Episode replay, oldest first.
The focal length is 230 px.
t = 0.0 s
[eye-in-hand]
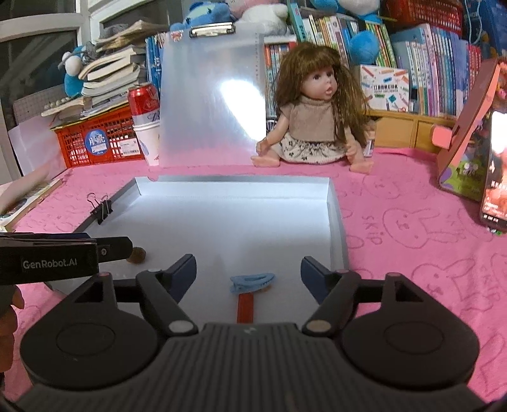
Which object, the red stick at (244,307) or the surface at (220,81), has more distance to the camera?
the surface at (220,81)
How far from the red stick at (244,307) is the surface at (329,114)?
roughly 355 mm
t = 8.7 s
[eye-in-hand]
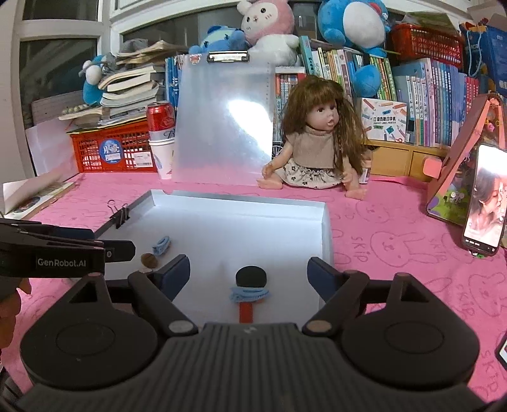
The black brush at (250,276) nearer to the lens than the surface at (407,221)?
yes
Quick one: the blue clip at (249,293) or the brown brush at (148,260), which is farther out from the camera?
the brown brush
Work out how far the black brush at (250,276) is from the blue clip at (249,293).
roughly 28 mm
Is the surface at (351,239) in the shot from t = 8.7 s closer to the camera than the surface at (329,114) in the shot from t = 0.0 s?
yes
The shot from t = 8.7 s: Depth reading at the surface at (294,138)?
roughly 472 mm
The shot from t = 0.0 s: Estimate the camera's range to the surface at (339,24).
roughly 401 mm
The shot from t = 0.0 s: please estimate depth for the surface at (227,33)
roughly 414 mm
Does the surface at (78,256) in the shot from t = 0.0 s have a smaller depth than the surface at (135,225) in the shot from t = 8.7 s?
yes
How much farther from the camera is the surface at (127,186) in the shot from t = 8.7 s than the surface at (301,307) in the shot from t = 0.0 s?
348 mm
